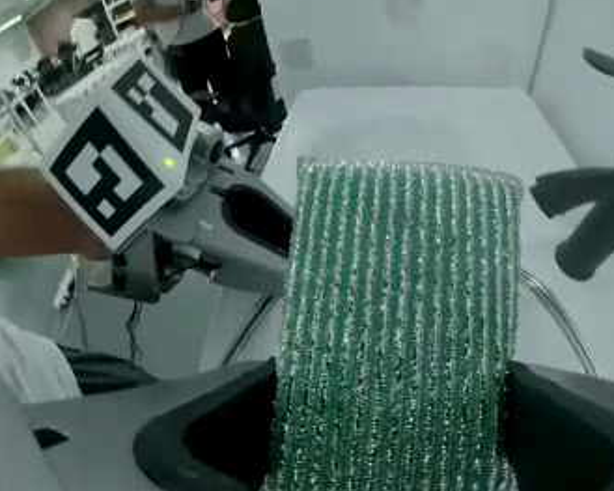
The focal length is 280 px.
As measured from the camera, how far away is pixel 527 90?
14.84 inches

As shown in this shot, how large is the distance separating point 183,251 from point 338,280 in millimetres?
136

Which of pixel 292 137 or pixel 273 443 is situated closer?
pixel 273 443

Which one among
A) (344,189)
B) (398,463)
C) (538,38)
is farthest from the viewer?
(538,38)

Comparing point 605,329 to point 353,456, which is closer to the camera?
point 353,456

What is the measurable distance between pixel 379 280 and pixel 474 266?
0.029m

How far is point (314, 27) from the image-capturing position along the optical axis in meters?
0.423

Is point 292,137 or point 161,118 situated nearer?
point 161,118

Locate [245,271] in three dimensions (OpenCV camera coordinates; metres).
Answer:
(-0.041, 0.017, 0.191)

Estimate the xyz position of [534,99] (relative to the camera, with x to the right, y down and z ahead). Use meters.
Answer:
(0.404, -0.273, 0.364)

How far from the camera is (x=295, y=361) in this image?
0.081 meters

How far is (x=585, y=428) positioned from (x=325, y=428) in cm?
6.3

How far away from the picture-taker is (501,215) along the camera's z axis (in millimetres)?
74

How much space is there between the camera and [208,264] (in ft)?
0.631

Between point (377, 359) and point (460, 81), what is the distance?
542mm

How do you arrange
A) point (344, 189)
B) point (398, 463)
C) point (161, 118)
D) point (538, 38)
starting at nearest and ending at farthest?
1. point (398, 463)
2. point (344, 189)
3. point (161, 118)
4. point (538, 38)

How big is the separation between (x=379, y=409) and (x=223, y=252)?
13.5cm

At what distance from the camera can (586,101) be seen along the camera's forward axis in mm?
226

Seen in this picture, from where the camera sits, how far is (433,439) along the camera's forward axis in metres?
0.063

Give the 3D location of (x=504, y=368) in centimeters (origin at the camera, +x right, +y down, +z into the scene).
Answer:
(5.3, 3.6, 6.2)

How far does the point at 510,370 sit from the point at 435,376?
0.022 m

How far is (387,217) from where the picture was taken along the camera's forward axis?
84 mm

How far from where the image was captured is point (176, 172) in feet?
0.455
